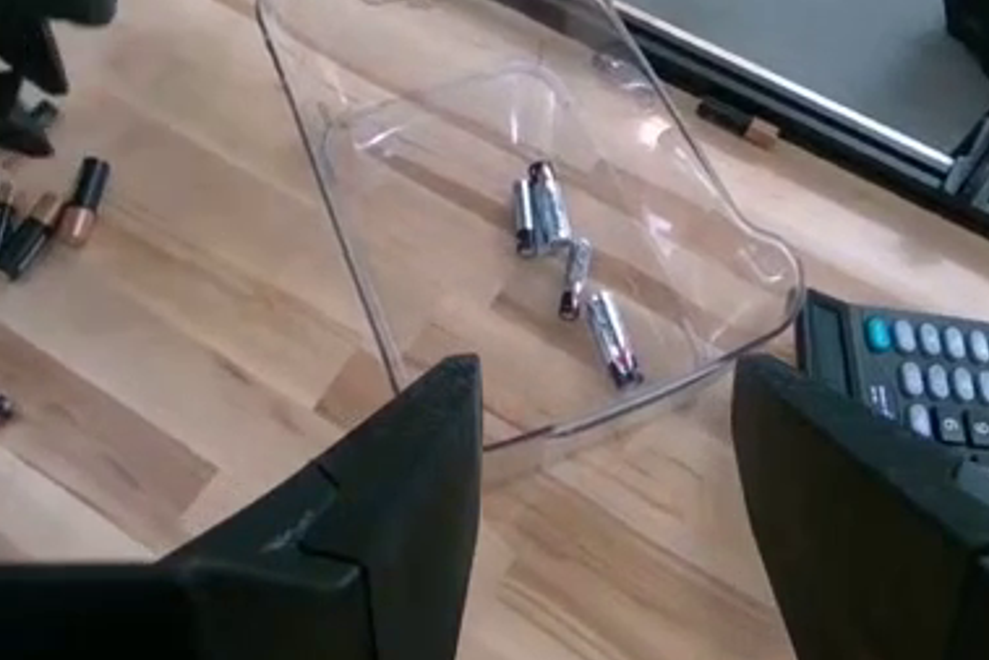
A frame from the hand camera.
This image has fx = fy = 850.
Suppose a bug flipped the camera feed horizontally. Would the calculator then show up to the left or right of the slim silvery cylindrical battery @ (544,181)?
left

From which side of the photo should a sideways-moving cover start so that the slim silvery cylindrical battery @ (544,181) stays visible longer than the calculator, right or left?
right

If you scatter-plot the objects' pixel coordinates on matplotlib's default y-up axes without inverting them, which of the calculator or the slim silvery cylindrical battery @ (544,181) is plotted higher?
the calculator

